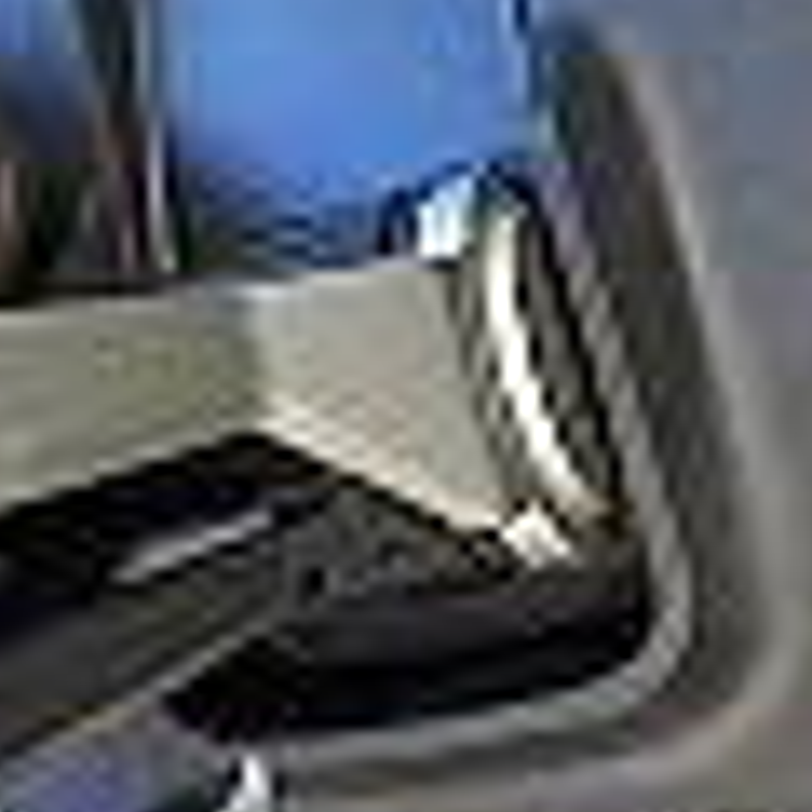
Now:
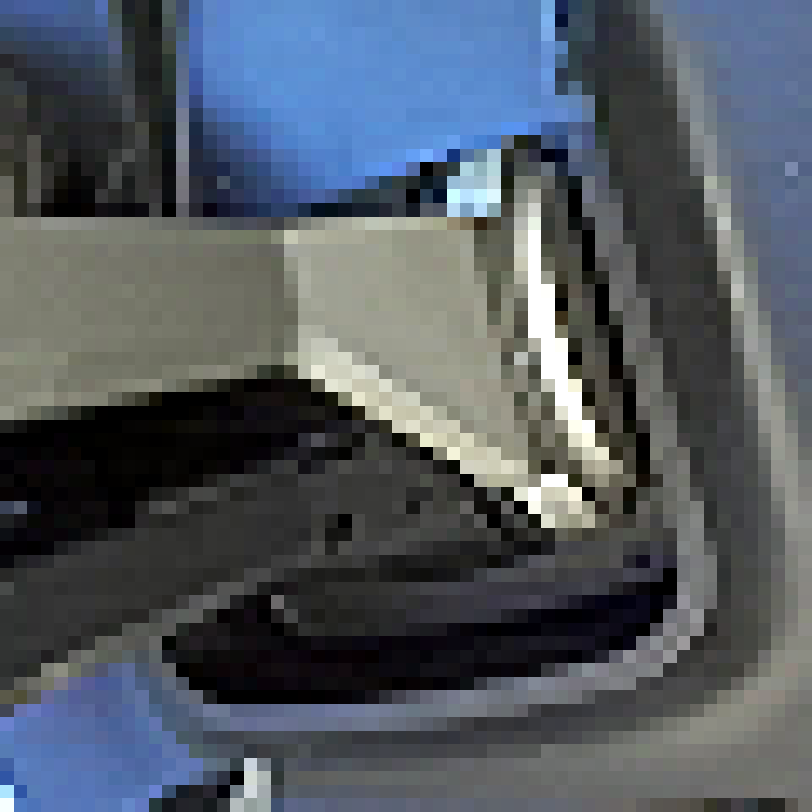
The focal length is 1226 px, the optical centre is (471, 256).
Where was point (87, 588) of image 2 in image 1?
[49, 673]
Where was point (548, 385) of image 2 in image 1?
[520, 425]
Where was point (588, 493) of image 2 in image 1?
[561, 526]
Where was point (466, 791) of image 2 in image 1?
out of view
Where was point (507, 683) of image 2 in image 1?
[496, 710]
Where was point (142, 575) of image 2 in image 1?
[112, 654]
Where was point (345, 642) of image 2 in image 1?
[332, 671]
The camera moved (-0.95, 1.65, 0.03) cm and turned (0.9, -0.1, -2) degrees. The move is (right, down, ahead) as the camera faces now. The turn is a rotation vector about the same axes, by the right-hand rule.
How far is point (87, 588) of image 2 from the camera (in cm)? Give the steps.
Match in image 1: (49, 673)
Lens distortion: small
Corrected for the turn = (49, 673) rotated by (-0.9, 0.1, 2) degrees = (34, 679)
Disparity in y = 679 − 588 = 91 px
Pixels from centre = 679 − 256 = 423 px
Depth = (focal length × move down − pixels from centre × move ahead) / disparity = (1226 × 1.65 − 423 × 0.03) / 91 = (2022.9 − 12.69) / 91 = 2010.21 / 91 = 22.1 cm
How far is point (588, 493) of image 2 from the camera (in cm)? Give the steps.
Match in image 1: (561, 526)
Lens distortion: small
Corrected for the turn = (561, 526) rotated by (-0.9, 0.1, 2) degrees = (554, 549)
Disparity in y = 549 − 493 = 56 px
Pixels from centre = 549 − 256 = 293 px
Depth = (focal length × move down − pixels from centre × move ahead) / disparity = (1226 × 1.65 − 293 × 0.03) / 56 = (2022.9 − 8.79) / 56 = 2014.11 / 56 = 36.0 cm
